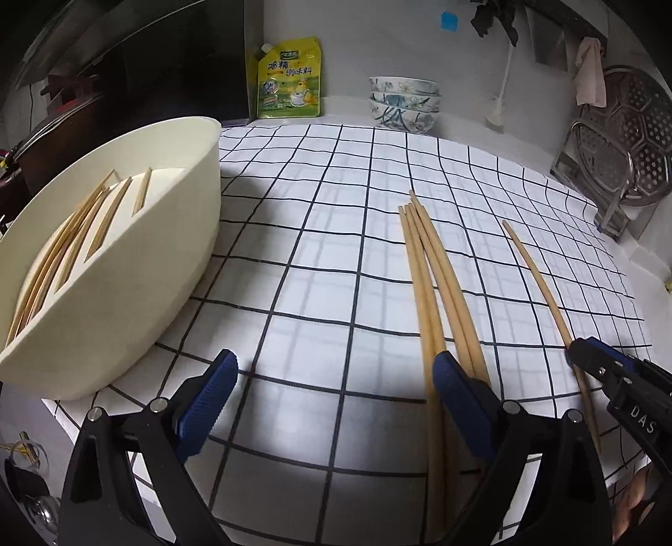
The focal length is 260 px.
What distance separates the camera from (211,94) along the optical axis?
0.358 metres

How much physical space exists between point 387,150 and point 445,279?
0.218m

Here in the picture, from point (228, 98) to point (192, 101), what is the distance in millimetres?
90

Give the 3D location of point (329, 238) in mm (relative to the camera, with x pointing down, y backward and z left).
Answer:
(-32, -190, 5)

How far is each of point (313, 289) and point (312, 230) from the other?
0.058 m

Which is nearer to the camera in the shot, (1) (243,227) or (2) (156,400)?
(2) (156,400)

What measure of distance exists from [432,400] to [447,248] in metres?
0.122

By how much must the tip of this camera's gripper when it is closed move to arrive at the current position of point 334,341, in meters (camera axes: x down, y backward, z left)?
(-0.002, -0.006, 0.001)

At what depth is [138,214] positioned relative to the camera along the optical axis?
0.075m

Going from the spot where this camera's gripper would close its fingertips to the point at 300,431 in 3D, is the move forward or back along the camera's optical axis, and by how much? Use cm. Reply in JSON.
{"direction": "back", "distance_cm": 2.7}

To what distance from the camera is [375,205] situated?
0.222m

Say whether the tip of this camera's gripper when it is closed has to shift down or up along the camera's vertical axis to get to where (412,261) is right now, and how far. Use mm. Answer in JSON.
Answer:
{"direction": "up", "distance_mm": 49}

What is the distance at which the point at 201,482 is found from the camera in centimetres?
7.7

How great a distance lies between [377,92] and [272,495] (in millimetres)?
450

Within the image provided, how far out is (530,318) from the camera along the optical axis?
5.94 inches

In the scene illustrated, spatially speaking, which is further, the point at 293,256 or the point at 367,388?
the point at 293,256

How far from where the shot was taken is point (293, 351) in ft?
0.429

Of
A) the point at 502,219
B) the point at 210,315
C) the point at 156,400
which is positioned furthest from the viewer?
the point at 502,219

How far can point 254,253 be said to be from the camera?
17.6 cm

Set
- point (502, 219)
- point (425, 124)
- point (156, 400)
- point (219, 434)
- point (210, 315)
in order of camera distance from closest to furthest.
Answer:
point (156, 400) < point (219, 434) < point (210, 315) < point (502, 219) < point (425, 124)

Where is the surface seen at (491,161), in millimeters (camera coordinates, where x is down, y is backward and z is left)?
(-176, -295, -227)

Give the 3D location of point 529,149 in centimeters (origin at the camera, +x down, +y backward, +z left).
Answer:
(-29.2, -39.0, -42.7)

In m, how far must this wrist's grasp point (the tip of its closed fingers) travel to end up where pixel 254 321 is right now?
0.049

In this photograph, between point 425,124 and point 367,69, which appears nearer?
point 425,124

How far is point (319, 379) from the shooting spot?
122 millimetres

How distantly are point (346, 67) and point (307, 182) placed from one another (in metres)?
0.334

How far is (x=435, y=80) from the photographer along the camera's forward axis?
1.151ft
